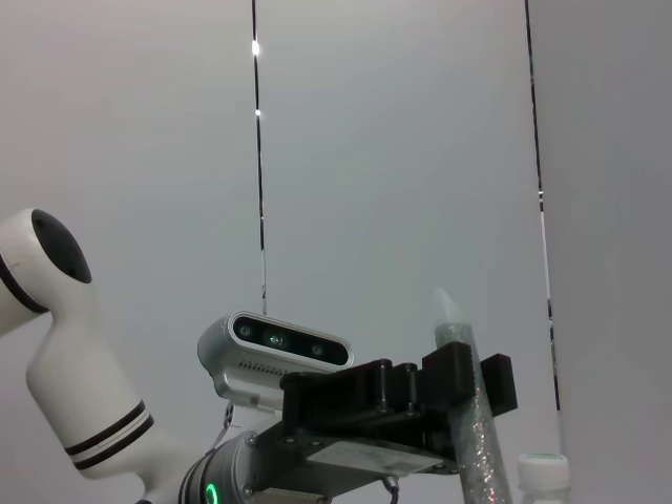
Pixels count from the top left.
pixel column 569, row 101 range from camera (mm): 859
camera depth of pixel column 580, row 70 (mm): 839
pixel column 594, row 366 camera depth (mm): 812
pixel column 201, row 258 range from camera (mm): 838
depth reading for pixel column 357, row 27 (mm): 914
distance pixel column 550, row 16 to pixel column 594, row 366 (mm): 487
